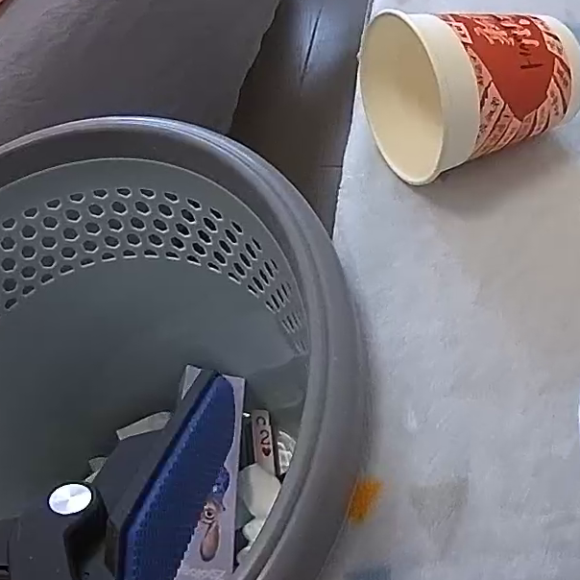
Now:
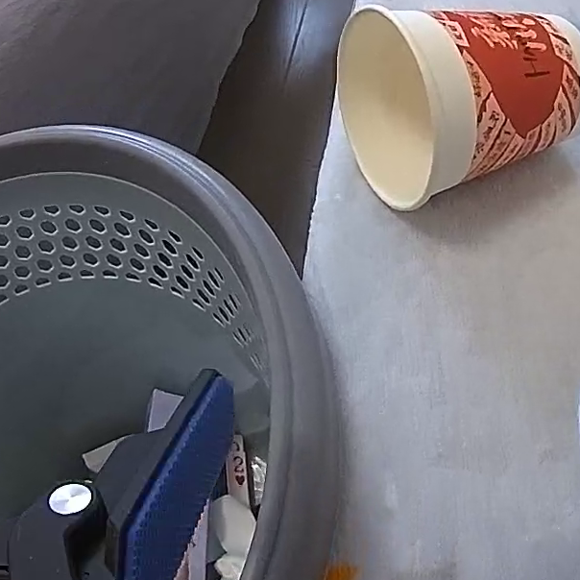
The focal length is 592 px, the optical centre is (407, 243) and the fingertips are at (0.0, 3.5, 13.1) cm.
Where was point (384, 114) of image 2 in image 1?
[400, 103]
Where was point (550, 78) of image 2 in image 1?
[543, 69]
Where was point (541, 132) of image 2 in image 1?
[536, 116]
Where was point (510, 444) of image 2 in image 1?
[513, 377]
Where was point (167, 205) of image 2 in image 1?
[211, 185]
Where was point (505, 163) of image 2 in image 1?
[505, 144]
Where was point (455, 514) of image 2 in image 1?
[467, 436]
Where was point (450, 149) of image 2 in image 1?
[457, 132]
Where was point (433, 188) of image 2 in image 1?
[442, 166]
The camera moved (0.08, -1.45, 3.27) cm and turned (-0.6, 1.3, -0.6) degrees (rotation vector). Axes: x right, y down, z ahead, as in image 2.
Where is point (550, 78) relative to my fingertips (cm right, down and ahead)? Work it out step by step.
In image 1: (543, 69)
Lens distortion: small
Corrected for the turn = (543, 69) rotated by (0.6, -1.3, 0.6) degrees = (531, 64)
Shift in x = 531 − 550 = -19 px
Pixels from centre = 531 − 407 = 124 px
Depth = (focal length × move right − pixels from centre × move ahead) ÷ shift = (592 × 0.08 − 124 × 3.27) ÷ (-19) = (47.36 − 405.48) ÷ (-19) = -358.12 ÷ (-19) = 18.8 cm
Right of the camera ≈ 4.8 cm
Down from the camera ≈ -5.5 cm
From the fingertips = (right, down, depth) − fingertips = (4.8, -5.5, 18.8) − (0.0, 3.5, 13.1) = (4.8, -9.0, 5.7) cm
If I closed now, would that point be between the fingertips? no
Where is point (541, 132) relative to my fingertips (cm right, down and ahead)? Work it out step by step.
In image 1: (536, 116)
Lens distortion: small
Corrected for the turn = (536, 116) rotated by (0.6, -1.3, 0.6) degrees = (524, 111)
Shift in y = 111 − 132 = -21 px
Pixels from centre = 111 − 243 = -132 px
Depth = (focal length × move down − pixels from centre × move ahead) ÷ shift = (592 × (-1.45) − (-132) × 3.27) ÷ (-21) = (-858.4 − (-431.64)) ÷ (-21) = -426.76 ÷ (-21) = 20.3 cm
Right of the camera = (x − centre x) × depth ÷ focal length = (541 − 407) × 20.3 ÷ 592 = 4.6 cm
Down from the camera = (y − centre y) × depth ÷ focal length = (132 − 243) × 20.3 ÷ 592 = -3.8 cm
From the fingertips = (right, down, depth) − fingertips = (4.6, -3.8, 20.3) − (0.0, 3.5, 13.1) = (4.6, -7.3, 7.2) cm
If I closed now, would that point be between the fingertips? no
